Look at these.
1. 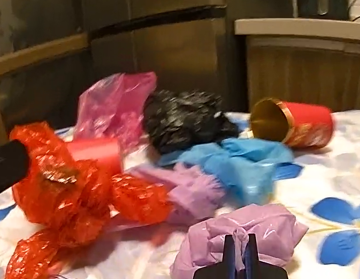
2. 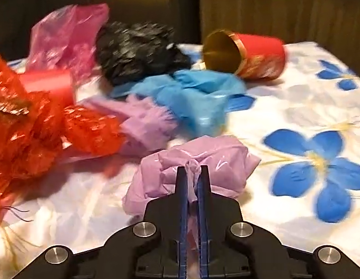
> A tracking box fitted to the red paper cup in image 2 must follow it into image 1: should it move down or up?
down
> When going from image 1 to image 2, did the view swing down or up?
down
